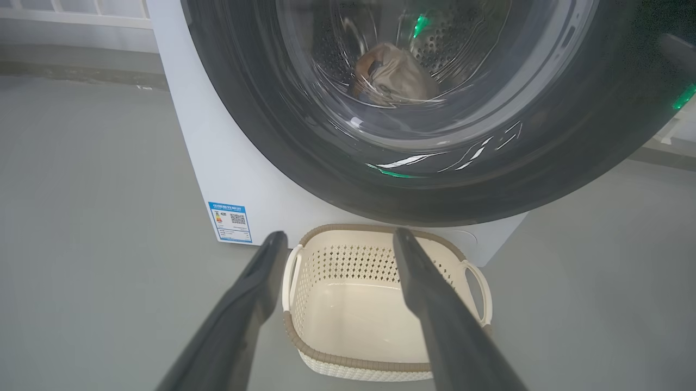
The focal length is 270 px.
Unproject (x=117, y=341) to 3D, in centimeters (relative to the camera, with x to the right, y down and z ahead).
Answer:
(-35.2, 23.4, 39.2)

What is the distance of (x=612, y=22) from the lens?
23.9cm

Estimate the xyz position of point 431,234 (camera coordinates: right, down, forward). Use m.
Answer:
(0.148, 0.079, 0.470)

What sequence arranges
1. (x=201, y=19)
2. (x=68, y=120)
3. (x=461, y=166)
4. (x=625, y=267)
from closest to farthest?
(x=201, y=19)
(x=461, y=166)
(x=625, y=267)
(x=68, y=120)

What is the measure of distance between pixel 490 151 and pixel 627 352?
1.656 feet

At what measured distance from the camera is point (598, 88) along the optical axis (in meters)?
0.270

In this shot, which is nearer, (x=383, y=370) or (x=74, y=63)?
(x=383, y=370)

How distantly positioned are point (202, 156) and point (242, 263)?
0.232 meters

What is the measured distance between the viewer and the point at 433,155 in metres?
0.347

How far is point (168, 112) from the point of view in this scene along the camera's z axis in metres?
0.927

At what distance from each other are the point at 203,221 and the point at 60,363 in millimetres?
312

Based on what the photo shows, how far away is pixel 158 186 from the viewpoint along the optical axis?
66.0 cm

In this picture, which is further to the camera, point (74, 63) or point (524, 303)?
point (74, 63)

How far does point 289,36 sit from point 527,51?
0.909 ft

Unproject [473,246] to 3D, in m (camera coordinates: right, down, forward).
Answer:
(0.244, 0.110, 0.513)

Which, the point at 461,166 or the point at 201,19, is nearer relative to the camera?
the point at 201,19

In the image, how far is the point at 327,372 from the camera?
0.338 meters

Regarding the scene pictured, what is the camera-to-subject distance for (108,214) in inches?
22.68

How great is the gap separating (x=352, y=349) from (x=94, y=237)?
558 millimetres

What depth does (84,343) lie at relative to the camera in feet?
1.255

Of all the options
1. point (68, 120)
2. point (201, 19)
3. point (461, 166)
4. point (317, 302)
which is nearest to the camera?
point (201, 19)

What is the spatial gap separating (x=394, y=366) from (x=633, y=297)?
639 mm

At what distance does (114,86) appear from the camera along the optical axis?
1.039 metres
